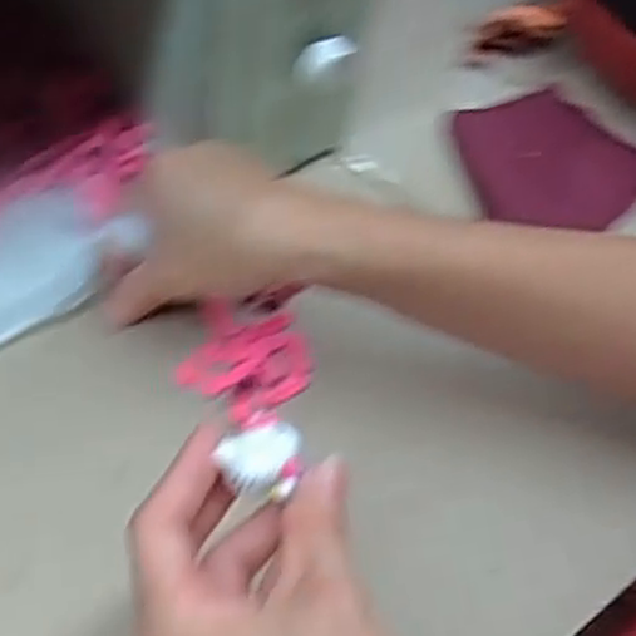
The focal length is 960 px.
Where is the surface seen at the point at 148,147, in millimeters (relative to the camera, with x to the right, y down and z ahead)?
(-90, -91, 506)

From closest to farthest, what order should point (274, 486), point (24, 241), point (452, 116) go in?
1. point (274, 486)
2. point (24, 241)
3. point (452, 116)

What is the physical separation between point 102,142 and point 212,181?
10.8cm

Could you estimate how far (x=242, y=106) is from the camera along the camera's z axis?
493 millimetres

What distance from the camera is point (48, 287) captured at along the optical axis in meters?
0.45

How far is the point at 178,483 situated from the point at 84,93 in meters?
0.28

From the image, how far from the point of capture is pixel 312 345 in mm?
450

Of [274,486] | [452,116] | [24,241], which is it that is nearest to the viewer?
[274,486]

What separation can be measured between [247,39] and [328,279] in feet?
0.44

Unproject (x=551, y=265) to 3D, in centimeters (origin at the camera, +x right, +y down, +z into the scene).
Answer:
(9.5, -2.1, 41.6)

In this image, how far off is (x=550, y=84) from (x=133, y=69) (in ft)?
0.87

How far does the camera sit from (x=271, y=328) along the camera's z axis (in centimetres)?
45.7

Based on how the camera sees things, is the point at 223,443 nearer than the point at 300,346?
Yes

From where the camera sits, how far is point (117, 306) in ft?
1.48

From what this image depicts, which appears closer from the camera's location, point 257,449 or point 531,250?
point 257,449

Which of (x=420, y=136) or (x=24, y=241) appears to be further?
(x=420, y=136)

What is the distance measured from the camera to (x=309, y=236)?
40.3cm

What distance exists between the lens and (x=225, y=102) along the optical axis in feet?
1.59

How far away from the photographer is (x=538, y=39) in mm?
648

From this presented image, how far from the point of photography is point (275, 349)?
448 millimetres

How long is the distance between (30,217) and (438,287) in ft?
0.68

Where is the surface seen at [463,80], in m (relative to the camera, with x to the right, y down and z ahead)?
(0.088, -0.147, 0.622)
